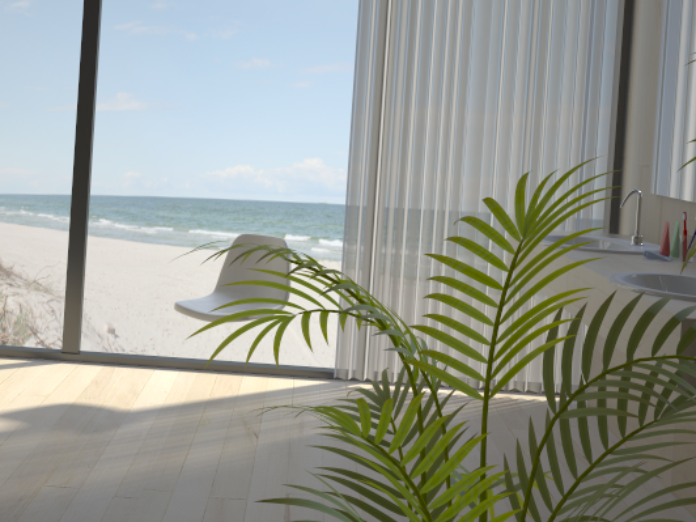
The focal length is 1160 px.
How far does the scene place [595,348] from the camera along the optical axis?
5.19 meters

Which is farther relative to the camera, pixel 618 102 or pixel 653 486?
pixel 618 102

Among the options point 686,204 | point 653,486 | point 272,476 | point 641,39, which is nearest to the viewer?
point 272,476

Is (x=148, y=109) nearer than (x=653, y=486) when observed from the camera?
No

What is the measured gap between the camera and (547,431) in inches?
65.2

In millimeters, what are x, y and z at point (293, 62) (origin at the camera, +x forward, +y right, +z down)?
(15409, -728, -2673)

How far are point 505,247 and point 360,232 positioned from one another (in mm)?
3818

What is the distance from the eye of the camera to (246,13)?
15.3m

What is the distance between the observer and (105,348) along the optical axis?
51.2 ft

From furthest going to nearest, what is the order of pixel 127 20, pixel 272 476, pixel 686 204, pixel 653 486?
pixel 127 20
pixel 686 204
pixel 653 486
pixel 272 476

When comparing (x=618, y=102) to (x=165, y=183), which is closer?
(x=618, y=102)

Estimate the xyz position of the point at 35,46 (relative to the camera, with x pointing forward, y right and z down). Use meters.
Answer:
(14.84, -4.10, -2.80)

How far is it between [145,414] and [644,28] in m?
2.70

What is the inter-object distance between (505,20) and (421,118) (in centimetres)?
58

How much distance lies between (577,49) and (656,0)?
1.36ft

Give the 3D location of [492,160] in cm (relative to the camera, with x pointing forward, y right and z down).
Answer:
(523, 65, -45)

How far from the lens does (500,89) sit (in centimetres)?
521

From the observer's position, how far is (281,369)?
5426mm

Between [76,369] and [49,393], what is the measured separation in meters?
0.46

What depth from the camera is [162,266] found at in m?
15.6

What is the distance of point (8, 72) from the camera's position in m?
14.8

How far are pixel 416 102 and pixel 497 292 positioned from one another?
93 centimetres

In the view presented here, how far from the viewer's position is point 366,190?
208 inches
